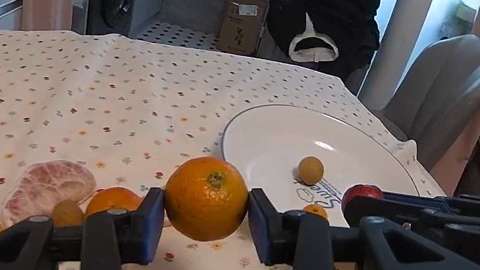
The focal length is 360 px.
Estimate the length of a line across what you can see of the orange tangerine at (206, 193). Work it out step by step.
Real size ≈ 3.7 cm
Endpoints: (206, 156), (206, 241)
Size in the image = 241 − 156 = 85 px
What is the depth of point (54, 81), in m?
0.398
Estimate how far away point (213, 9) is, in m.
2.754
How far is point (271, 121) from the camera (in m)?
0.379
